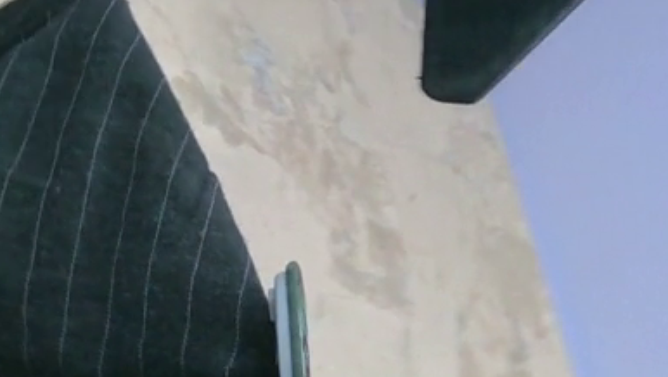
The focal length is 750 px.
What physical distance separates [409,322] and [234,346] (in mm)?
369

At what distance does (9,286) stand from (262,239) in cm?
27.3

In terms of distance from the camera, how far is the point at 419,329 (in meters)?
0.525

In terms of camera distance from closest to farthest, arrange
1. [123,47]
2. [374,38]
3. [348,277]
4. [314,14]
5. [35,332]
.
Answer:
[35,332] → [123,47] → [348,277] → [314,14] → [374,38]

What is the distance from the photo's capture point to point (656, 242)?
0.662 meters

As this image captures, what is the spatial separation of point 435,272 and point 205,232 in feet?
1.365

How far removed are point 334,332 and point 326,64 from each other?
0.243m

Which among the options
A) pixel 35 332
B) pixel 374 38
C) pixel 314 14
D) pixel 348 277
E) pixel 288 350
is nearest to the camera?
pixel 288 350

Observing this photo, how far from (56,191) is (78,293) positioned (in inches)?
1.17

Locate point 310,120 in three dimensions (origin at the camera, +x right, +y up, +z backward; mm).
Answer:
(-18, 49, -557)

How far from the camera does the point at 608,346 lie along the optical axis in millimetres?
659

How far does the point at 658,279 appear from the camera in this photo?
65.0 cm

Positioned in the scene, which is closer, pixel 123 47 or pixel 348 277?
pixel 123 47

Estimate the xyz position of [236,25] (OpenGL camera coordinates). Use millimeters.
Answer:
(-71, 117, -547)

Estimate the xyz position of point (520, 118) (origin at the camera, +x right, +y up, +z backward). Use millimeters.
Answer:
(198, 74, -816)

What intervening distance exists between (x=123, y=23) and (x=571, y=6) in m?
0.120

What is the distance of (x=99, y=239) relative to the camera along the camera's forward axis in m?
0.185

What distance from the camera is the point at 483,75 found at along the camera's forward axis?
0.171 m

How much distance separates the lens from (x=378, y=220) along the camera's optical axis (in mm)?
556

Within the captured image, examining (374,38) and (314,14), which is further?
(374,38)

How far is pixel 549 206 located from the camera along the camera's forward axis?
0.753 metres

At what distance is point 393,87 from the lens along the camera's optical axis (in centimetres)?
68.2

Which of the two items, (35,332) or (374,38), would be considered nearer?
(35,332)
